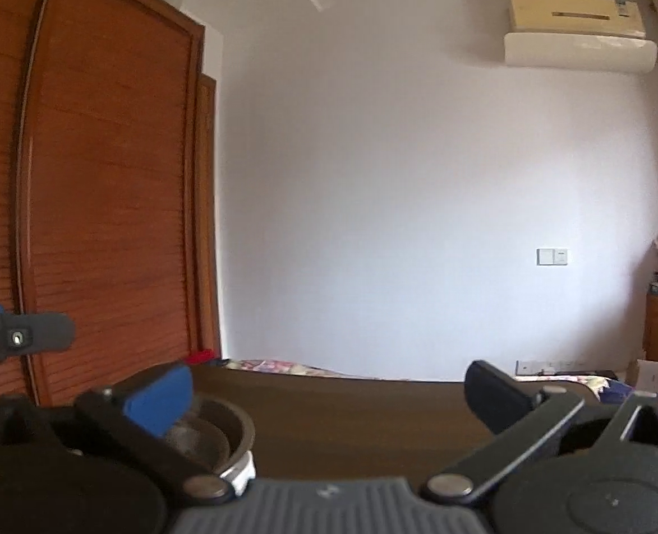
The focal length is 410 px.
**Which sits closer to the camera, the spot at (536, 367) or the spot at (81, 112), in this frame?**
The spot at (81, 112)

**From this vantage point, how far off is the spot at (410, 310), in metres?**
2.1 metres

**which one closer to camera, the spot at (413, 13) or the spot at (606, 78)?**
The spot at (606, 78)

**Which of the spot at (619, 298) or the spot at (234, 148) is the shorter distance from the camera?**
The spot at (619, 298)

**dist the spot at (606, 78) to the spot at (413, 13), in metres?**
1.1 metres

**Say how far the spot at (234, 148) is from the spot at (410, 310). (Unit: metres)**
1.4 metres

